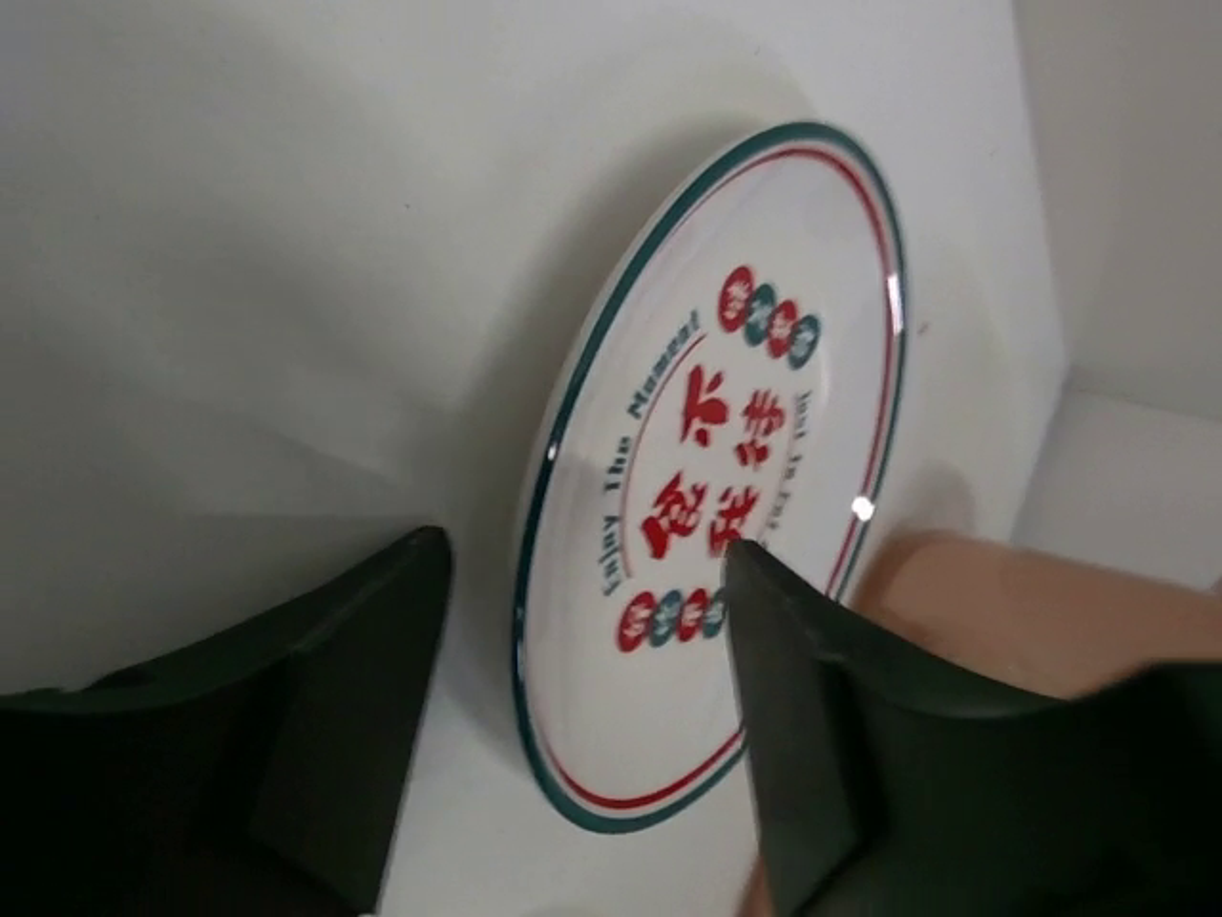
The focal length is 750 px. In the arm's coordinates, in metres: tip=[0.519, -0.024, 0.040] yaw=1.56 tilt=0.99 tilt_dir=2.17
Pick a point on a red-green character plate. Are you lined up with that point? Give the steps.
Red-green character plate: pixel (736, 459)
Going straight down, the gripper lands at: (503, 518)
Error right in the image ≈ 0.095 m
Error up in the image ≈ -0.015 m (as if seen from straight overhead; perspective puts the point's pixel above the landing spot)
Image right, in the arm's axes = (cos(yaw), sin(yaw)) = (cos(1.56), sin(1.56)) = (0.011, 1.000)
Image up, in the arm's axes = (-sin(yaw), cos(yaw)) = (-1.000, 0.011)
Move = error right × image right + error up × image up = 0.095 × (0.011, 1.000) + (-0.015) × (-1.000, 0.011) = (0.016, 0.095) m
New position = tip + move = (0.519, -0.024) + (0.016, 0.095) = (0.535, 0.071) m
Distance to move = √(0.016² + 0.095²) = 0.096 m
Lined up (within 0.02 m)? 0.096 ≥ 0.02, so no
